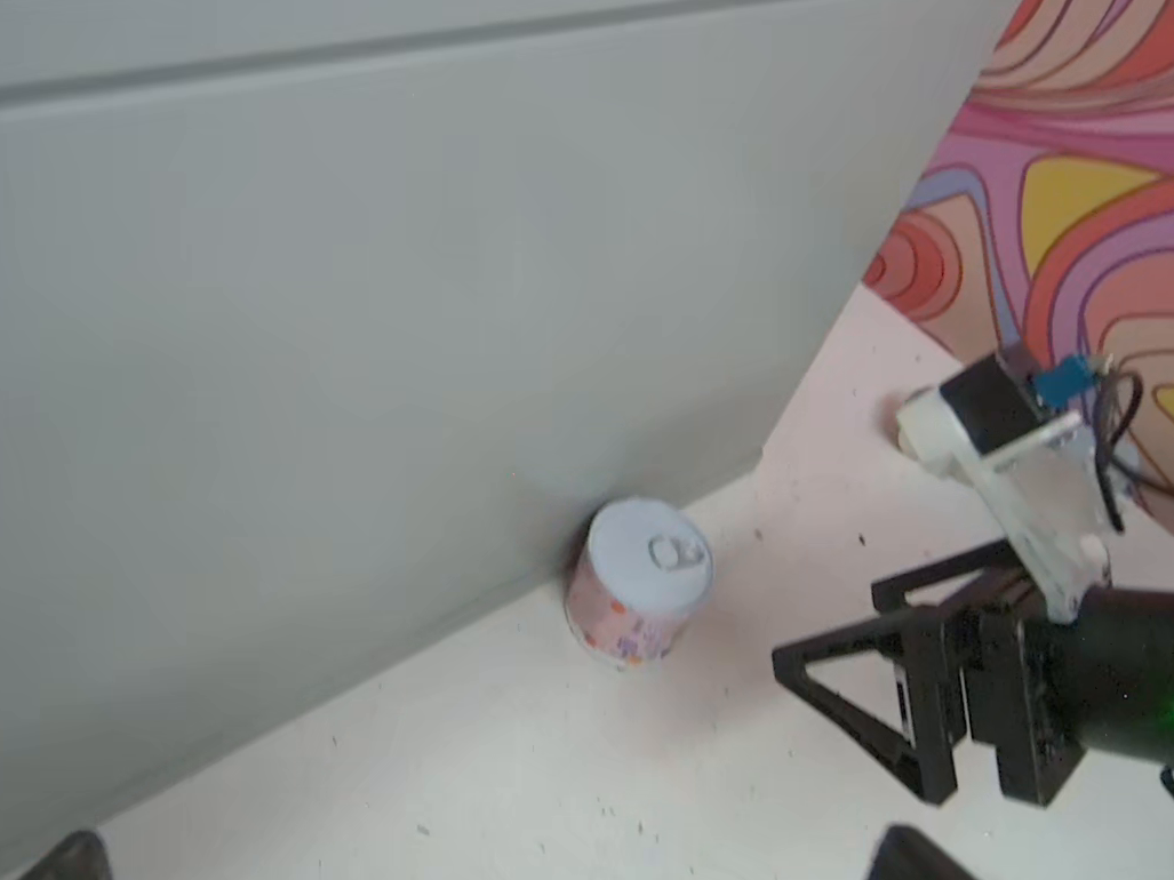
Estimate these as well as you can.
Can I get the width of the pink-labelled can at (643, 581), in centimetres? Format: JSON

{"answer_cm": 6.9}

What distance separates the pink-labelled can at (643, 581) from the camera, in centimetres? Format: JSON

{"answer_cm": 43.0}

